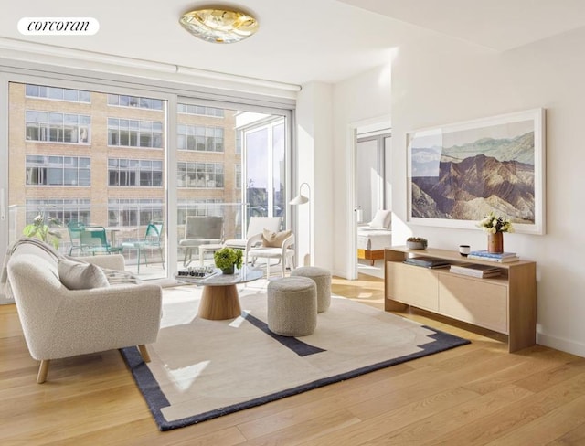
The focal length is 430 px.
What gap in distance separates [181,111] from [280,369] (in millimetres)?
3967

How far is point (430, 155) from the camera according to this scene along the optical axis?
4242 millimetres

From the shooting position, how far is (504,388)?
8.44ft

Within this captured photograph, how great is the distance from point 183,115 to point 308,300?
338 centimetres

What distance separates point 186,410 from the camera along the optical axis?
2.27 m

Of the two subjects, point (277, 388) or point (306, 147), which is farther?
point (306, 147)

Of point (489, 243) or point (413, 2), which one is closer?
point (413, 2)

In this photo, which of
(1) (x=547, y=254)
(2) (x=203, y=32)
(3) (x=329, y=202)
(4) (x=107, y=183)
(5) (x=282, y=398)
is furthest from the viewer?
(3) (x=329, y=202)

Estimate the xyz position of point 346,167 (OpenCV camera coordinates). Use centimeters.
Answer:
(75, -76, 587)

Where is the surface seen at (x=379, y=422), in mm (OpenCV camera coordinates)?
(446, 1020, 2182)

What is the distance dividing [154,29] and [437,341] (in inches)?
151

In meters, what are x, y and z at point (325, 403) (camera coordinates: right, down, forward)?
(0.19, 1.01, 2.38)

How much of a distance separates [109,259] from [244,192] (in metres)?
2.52

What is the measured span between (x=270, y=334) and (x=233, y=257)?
0.88 metres

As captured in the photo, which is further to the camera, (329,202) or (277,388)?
(329,202)

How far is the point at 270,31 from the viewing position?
13.7 ft

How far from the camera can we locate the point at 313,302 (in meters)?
3.48

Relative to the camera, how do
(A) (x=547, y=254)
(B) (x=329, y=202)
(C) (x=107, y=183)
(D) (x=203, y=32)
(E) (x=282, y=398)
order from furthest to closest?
(B) (x=329, y=202), (C) (x=107, y=183), (D) (x=203, y=32), (A) (x=547, y=254), (E) (x=282, y=398)

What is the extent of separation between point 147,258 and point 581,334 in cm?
463

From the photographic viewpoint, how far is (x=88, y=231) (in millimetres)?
5113

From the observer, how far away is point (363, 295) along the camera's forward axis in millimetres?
4961

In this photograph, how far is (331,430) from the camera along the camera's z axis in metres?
2.11

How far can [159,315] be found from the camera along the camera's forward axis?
2.85 meters
